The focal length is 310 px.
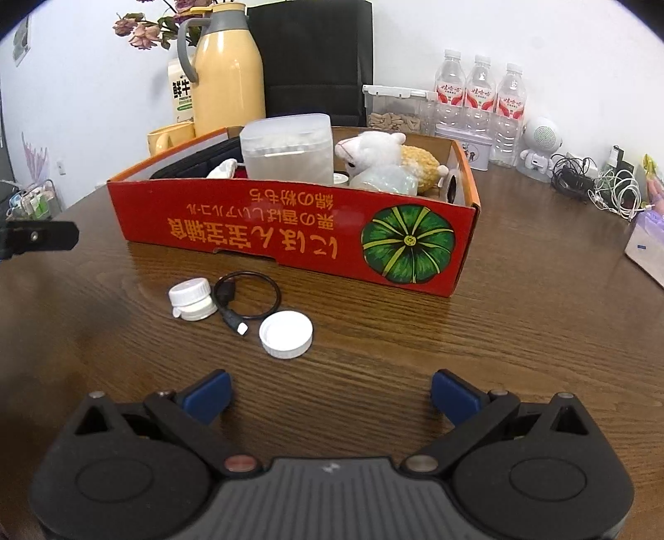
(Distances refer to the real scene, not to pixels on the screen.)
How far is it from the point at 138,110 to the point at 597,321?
121.5 cm

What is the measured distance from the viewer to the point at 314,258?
0.217m

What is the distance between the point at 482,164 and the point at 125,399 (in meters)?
0.581

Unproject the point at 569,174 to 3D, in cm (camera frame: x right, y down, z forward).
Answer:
(47.2, -25.1, 44.3)

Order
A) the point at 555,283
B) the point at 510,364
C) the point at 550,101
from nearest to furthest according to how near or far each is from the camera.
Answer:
1. the point at 510,364
2. the point at 555,283
3. the point at 550,101

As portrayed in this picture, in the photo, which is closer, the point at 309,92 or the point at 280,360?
the point at 280,360

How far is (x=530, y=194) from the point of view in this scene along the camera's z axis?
403mm

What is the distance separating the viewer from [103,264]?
0.245 m

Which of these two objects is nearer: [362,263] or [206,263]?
[362,263]

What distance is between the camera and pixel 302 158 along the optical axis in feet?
0.632

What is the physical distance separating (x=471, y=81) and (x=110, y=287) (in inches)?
25.92

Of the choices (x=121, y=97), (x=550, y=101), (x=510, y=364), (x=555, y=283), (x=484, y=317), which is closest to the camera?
(x=510, y=364)

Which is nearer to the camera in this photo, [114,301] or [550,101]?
[114,301]

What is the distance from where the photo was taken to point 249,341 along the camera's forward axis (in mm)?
177

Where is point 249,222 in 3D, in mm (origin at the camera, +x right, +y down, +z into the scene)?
(-60, -56, 212)

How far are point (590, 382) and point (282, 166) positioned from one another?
25.6cm

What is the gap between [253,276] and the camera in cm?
22.4

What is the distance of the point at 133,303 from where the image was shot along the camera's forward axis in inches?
7.95

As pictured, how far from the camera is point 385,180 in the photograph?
222mm

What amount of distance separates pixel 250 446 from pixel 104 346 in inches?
5.19

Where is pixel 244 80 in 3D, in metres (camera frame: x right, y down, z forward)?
(-0.151, -0.377, 0.416)

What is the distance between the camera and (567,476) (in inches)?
1.62

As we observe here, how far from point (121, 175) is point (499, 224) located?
409mm
